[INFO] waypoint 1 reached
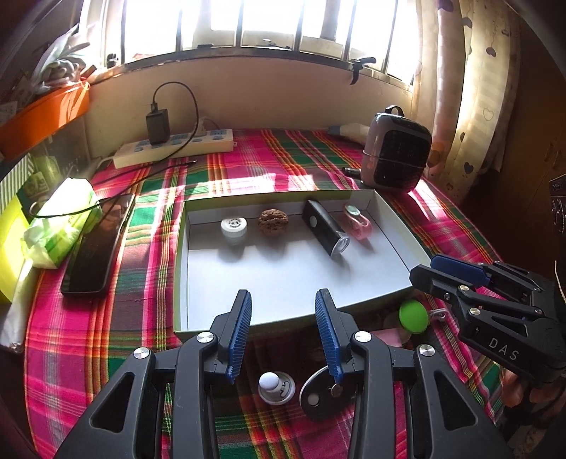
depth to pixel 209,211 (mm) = 234
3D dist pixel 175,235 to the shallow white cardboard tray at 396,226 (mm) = 262
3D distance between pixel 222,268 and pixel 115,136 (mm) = 485
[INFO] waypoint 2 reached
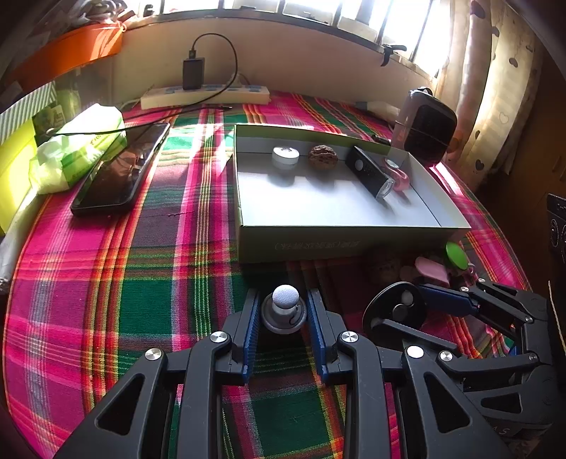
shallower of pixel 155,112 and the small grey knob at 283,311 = small grey knob at 283,311
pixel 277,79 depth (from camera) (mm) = 437
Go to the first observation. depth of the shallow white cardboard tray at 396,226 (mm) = 241
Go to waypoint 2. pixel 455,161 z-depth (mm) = 427
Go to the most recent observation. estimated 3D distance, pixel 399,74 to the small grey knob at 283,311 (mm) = 719
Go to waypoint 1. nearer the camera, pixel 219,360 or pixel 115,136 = pixel 219,360
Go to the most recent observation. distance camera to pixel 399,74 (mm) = 439
